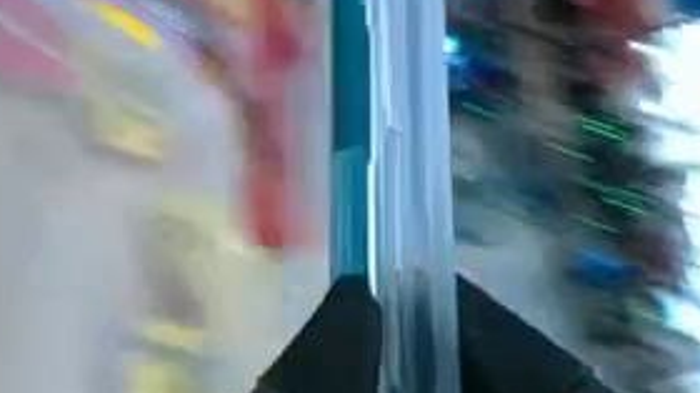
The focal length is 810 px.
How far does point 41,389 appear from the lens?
0.28 m

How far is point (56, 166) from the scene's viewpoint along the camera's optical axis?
1.056 ft

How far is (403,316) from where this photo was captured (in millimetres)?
92

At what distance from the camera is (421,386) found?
8.7 centimetres

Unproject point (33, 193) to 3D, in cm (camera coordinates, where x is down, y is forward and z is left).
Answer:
(-0.1, 30.5, 12.1)

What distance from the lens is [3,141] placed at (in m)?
0.30

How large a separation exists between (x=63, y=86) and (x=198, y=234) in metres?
0.11

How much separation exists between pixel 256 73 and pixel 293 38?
9.4 cm

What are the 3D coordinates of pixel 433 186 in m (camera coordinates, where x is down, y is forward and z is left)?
(-0.001, 0.102, -0.010)

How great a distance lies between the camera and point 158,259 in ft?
1.24

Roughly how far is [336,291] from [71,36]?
0.30 m

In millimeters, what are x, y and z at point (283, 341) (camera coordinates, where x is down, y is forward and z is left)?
(84, 475, 39)

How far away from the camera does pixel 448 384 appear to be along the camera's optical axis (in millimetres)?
79

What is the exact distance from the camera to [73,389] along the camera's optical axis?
11.77 inches

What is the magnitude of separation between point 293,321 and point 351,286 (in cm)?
40.4

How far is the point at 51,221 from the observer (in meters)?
0.31
